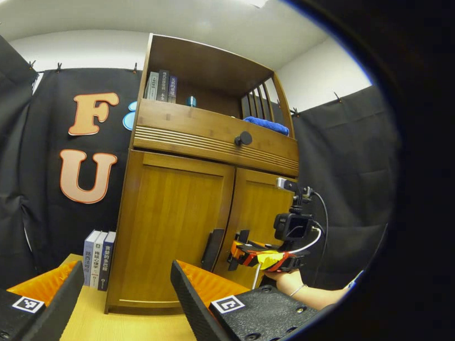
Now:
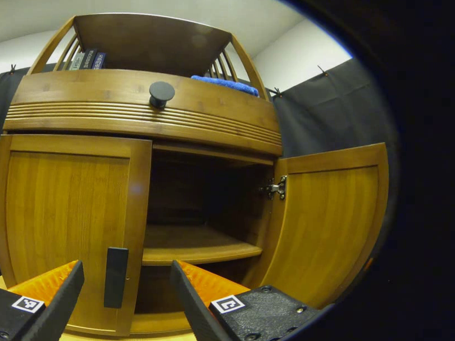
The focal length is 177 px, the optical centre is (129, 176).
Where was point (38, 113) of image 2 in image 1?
[165, 138]
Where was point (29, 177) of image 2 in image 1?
[156, 187]
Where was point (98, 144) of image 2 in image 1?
[207, 166]
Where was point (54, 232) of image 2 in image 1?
[172, 226]
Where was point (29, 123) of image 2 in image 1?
[158, 145]
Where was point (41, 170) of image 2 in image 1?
[167, 182]
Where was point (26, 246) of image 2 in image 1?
[145, 239]
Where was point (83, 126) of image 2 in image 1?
[198, 153]
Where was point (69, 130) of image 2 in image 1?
[187, 154]
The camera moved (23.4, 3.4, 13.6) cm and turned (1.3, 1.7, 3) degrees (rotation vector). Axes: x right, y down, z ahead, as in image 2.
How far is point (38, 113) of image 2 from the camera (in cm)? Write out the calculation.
In image 1: (165, 138)
Lens distortion: too large to triangulate
Depth by eye ≈ 28.3 cm
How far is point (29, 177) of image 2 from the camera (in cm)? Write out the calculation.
In image 1: (156, 187)
Lens distortion: too large to triangulate
Depth by eye ≈ 28.4 cm
